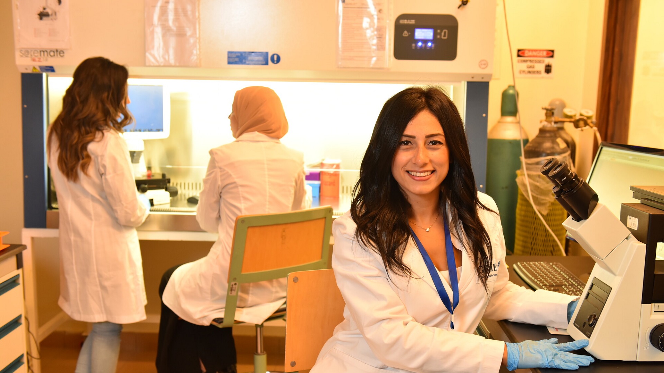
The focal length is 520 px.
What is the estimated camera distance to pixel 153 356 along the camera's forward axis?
105 inches

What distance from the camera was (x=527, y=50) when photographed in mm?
2918

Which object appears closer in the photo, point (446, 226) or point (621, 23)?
point (446, 226)

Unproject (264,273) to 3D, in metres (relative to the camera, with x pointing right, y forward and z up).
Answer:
(-0.23, 1.77, -0.30)

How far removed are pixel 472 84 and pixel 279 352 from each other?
5.47 feet

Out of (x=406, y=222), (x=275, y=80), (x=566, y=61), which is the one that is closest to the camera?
(x=406, y=222)

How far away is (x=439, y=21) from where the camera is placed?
218 cm

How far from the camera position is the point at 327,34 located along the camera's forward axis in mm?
2205

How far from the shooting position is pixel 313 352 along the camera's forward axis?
136 cm

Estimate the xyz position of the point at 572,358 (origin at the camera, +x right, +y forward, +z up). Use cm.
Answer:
(47, 102, -34)

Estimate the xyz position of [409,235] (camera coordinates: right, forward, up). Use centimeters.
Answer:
(18, 119, -11)

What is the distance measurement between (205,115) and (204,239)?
0.71m

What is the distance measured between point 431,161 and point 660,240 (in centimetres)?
48

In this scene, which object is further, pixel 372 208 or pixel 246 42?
pixel 246 42

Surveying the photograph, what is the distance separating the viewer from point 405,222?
1207 mm

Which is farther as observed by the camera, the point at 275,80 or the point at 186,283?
the point at 275,80

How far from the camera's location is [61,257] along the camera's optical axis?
2.10 metres

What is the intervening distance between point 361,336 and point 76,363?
192 centimetres

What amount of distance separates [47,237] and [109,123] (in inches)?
41.9

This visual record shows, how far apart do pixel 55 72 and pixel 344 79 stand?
1293 mm

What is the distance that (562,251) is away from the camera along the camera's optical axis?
99.7 inches

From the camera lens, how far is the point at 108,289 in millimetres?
2068

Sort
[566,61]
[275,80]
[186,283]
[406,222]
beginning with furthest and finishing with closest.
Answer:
[566,61]
[275,80]
[186,283]
[406,222]
